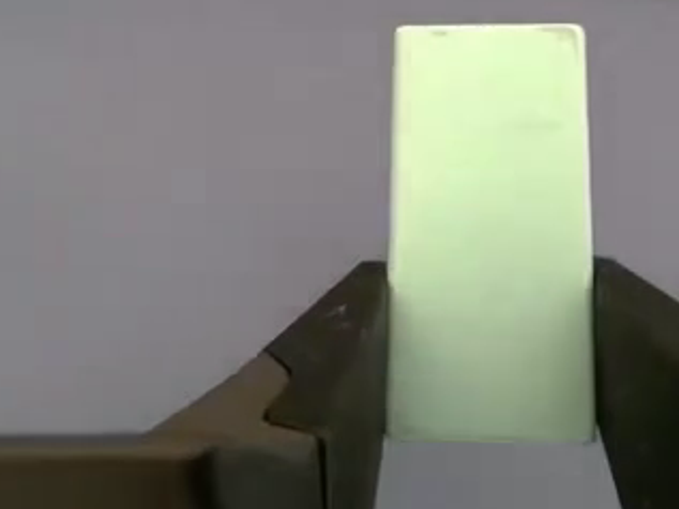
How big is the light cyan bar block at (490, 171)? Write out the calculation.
Physical size ~ 6.0 cm
Opposite edges: (490, 26), (490, 439)
Size in the image = 439 - 26 = 413 px
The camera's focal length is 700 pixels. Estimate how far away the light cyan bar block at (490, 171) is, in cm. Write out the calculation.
Depth = focal length * physical size / size in the image = 700 * 6.0 / 413 = 10.2 cm
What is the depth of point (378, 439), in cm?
9.1
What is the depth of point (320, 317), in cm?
8.5
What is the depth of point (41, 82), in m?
0.169
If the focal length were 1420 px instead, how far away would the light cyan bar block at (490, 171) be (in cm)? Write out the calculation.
Depth = focal length * physical size / size in the image = 1420 * 6.0 / 413 = 20.6 cm
